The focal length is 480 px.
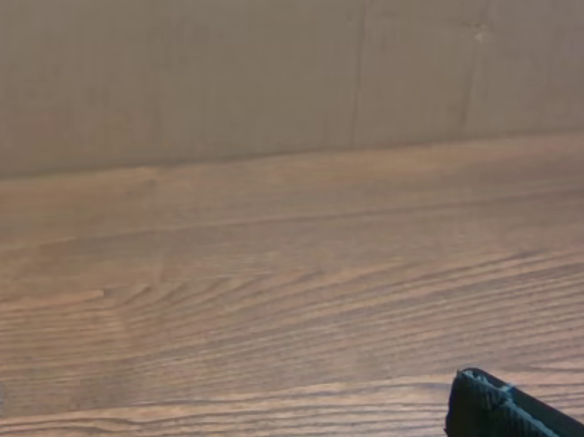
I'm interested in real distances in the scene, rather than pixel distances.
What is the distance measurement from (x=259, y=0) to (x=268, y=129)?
5.93 inches

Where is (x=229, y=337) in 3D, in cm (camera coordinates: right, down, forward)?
(-4.5, 8.4, 33.9)

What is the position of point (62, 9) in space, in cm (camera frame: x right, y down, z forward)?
(-24.8, -22.8, 48.9)

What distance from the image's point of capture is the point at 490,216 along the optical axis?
0.493 meters

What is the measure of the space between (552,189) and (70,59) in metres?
0.542

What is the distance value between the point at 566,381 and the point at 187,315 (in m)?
0.251

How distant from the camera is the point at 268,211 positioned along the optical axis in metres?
0.494

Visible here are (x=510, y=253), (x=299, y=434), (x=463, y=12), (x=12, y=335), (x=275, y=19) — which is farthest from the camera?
(x=463, y=12)

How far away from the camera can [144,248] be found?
0.433m

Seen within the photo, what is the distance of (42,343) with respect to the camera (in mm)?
325

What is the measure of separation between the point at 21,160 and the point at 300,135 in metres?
0.355

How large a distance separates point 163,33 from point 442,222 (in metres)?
0.358

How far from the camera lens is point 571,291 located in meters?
0.395

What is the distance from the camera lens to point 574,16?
24.32 inches

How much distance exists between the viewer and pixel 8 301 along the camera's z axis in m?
0.362

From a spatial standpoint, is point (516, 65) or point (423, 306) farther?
point (516, 65)

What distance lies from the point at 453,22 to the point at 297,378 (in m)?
0.470

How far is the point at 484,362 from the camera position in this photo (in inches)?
12.98

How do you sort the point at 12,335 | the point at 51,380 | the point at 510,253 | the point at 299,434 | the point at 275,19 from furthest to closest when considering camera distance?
the point at 275,19
the point at 510,253
the point at 12,335
the point at 51,380
the point at 299,434

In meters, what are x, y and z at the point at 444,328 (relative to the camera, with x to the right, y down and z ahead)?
(0.105, 0.077, 0.355)

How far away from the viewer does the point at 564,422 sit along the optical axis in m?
0.076

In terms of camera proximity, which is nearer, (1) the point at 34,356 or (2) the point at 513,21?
(1) the point at 34,356

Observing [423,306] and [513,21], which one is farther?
[513,21]
